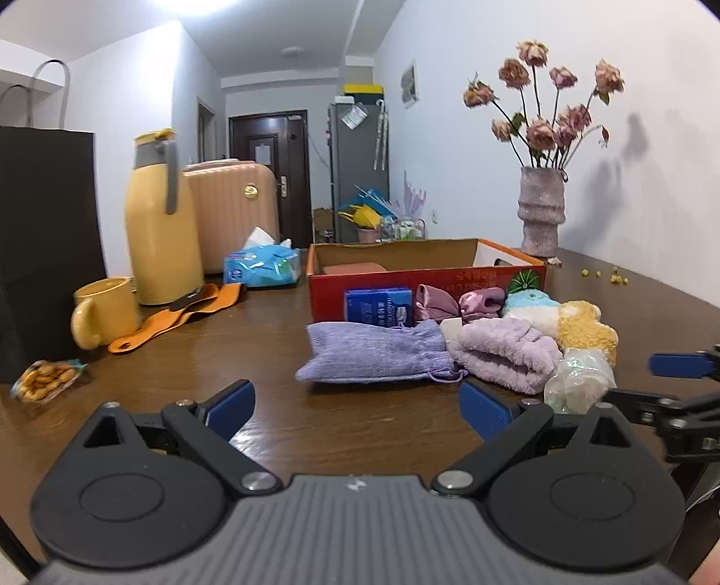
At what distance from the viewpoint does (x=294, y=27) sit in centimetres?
260.2

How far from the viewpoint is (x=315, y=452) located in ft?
0.722

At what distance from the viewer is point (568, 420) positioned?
0.276ft

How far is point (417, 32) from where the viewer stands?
1855 millimetres

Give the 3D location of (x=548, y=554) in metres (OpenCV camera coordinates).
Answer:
(0.030, 0.039, 0.035)

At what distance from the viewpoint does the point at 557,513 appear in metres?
0.043

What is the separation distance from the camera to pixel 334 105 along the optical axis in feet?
9.581

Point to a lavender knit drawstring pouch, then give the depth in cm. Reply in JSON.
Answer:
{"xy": [373, 354], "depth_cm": 29.1}

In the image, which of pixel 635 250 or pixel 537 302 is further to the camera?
pixel 635 250

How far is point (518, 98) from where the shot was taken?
105.0 centimetres

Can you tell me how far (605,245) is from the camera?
0.779 meters

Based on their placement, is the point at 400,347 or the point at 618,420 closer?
the point at 618,420

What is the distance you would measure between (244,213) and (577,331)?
2.071ft

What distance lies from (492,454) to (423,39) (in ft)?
8.389

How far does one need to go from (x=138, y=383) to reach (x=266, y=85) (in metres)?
5.134

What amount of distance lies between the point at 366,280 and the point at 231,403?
0.957 ft

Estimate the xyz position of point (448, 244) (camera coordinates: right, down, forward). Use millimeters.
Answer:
(176, -110, 638)

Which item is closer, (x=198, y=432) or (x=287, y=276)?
(x=198, y=432)
